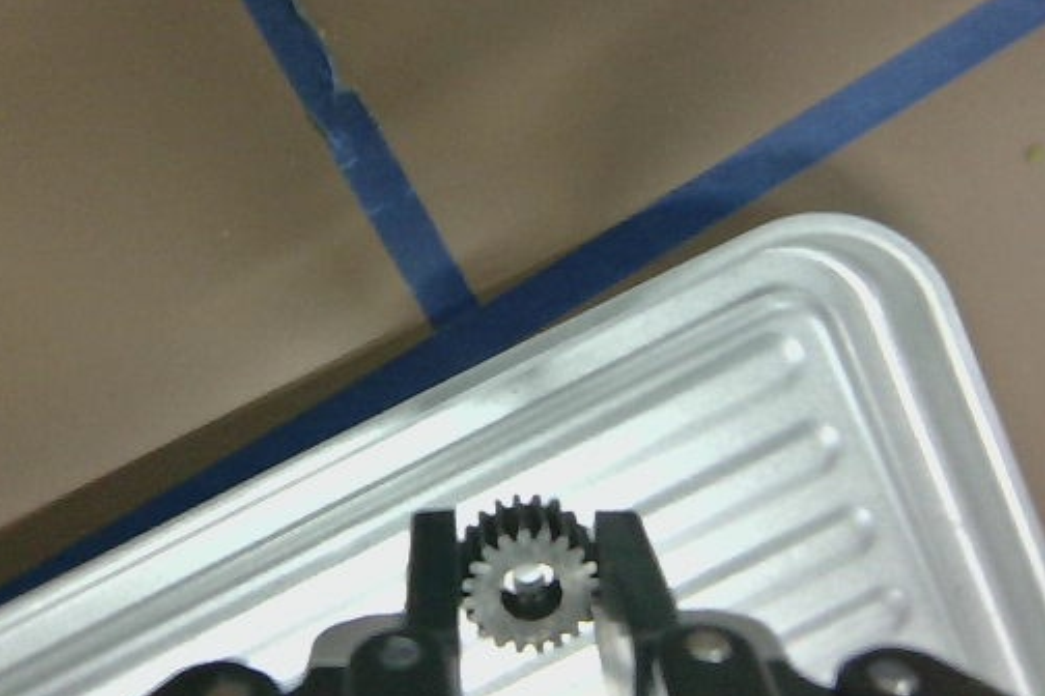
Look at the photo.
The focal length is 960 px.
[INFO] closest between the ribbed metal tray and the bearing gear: The bearing gear.
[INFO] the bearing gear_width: 1.8 cm.
